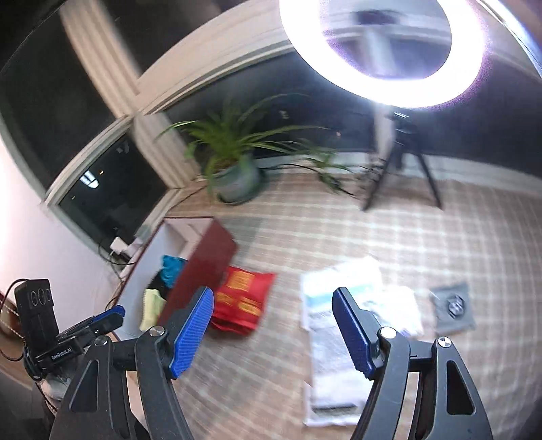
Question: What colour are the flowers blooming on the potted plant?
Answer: No flowers are visible, only green leaves.

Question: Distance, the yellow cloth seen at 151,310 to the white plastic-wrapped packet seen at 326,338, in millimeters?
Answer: Around 314 millimetres.

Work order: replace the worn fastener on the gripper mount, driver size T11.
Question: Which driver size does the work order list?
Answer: T11

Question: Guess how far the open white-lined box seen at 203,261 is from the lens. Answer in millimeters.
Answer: Its depth is about 365 millimetres.

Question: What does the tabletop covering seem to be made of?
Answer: It seems to be made of checked fabric.

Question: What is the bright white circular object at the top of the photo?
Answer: It is a lit ring light.

